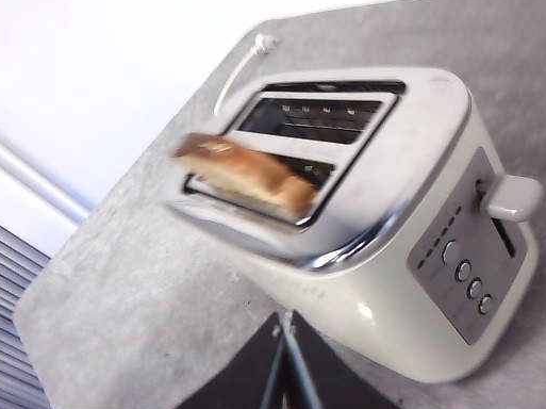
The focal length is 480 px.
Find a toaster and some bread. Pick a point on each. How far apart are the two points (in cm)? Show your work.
Toaster: at (410, 257), depth ≈ 25.4 cm
Bread: at (247, 174), depth ≈ 30.2 cm
Difference across the image ≈ 10.3 cm
Depth difference = 30.2 − 25.4 = 4.8 cm
Distance = √(difference across the image² + depth difference²) = √(10.3² + 4.8²) = 11.4 cm
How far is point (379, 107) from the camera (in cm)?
29.5
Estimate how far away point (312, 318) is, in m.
0.399
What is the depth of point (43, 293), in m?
0.848
